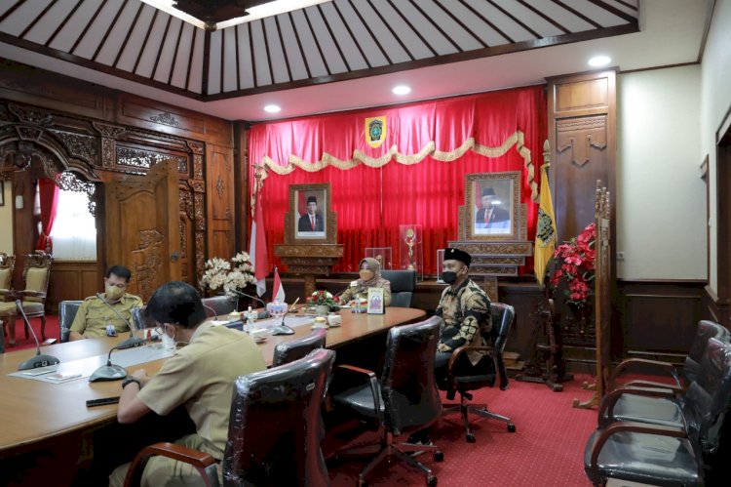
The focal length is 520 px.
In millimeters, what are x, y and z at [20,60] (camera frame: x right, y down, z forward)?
(-3049, -1622, 4582)

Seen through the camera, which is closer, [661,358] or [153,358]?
[153,358]

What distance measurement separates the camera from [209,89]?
577 cm

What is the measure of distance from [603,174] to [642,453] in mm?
3549

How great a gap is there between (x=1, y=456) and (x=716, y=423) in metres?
2.36

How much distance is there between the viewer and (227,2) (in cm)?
378

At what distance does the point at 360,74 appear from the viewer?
5.18m

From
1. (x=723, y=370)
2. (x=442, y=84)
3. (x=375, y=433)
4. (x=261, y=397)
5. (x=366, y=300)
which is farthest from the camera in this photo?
(x=442, y=84)

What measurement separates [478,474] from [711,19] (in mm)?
3633

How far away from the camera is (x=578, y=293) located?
15.6 feet

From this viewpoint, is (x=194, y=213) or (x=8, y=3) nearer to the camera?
(x=8, y=3)

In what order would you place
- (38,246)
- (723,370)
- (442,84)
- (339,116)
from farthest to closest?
1. (38,246)
2. (339,116)
3. (442,84)
4. (723,370)

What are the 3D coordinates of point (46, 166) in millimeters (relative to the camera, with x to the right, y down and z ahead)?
(-3035, -732, 4922)

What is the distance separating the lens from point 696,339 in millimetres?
2646

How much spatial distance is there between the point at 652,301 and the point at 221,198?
518 centimetres

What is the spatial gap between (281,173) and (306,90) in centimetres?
148

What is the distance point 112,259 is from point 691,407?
16.7 feet

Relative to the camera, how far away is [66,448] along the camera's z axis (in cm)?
174

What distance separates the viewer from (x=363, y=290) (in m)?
5.06

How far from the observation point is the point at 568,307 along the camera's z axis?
16.9ft

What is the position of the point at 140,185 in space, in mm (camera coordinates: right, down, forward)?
(-2385, -610, 5496)

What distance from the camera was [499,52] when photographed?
4598mm

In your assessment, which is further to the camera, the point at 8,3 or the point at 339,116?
the point at 339,116
